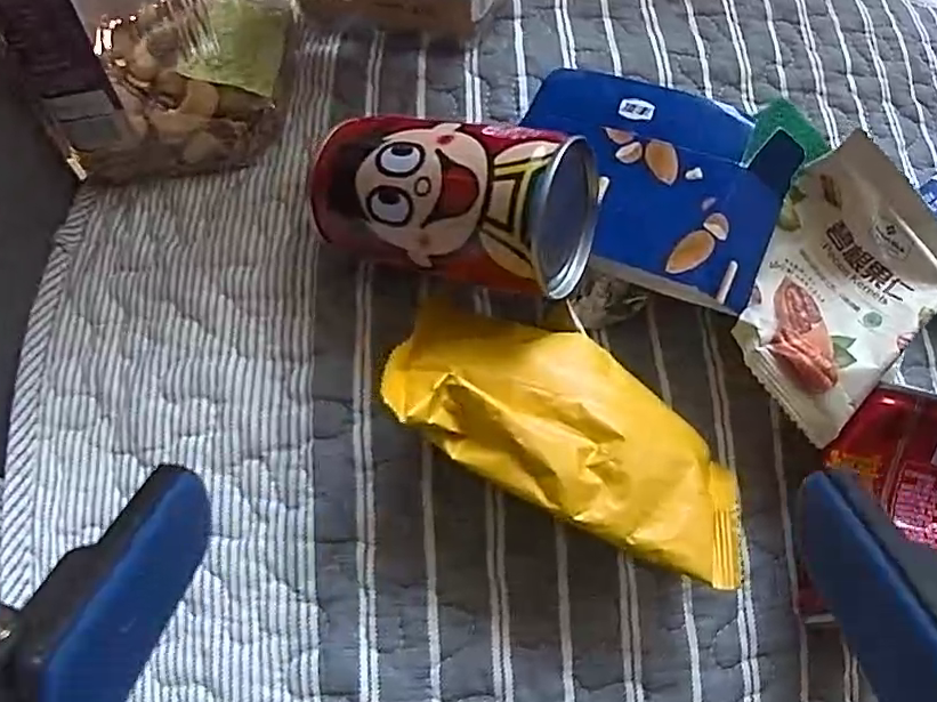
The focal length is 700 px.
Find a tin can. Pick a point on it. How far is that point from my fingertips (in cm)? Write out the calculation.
Where the fingertips would meet: pixel (497, 459), depth ≈ 13.1 cm
Tin can: pixel (470, 203), depth ≈ 20.1 cm
Forward = object depth - fingertip depth = 20.1 - 13.1 = 7.0 cm
Right of the fingertips ≈ -0.8 cm
Down from the fingertips ≈ -5.6 cm
Distance = sqrt(forward^2 + right^2 + down^2) = sqrt(7.0^2 + (-0.8)^2 + (-5.6)^2) = 9.0 cm
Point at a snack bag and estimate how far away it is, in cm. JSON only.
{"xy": [857, 265], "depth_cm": 23.8}
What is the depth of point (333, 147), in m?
0.226
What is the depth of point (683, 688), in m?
0.199
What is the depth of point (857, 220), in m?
0.230
